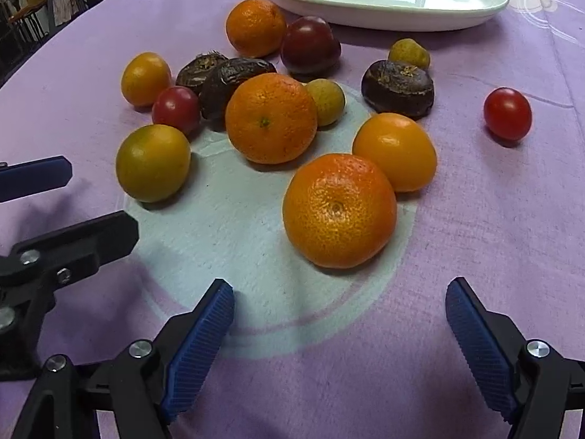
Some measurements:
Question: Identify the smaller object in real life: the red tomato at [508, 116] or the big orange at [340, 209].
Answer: the red tomato

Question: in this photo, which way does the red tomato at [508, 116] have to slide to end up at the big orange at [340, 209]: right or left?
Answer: left

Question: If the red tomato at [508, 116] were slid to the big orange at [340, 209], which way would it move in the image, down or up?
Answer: down

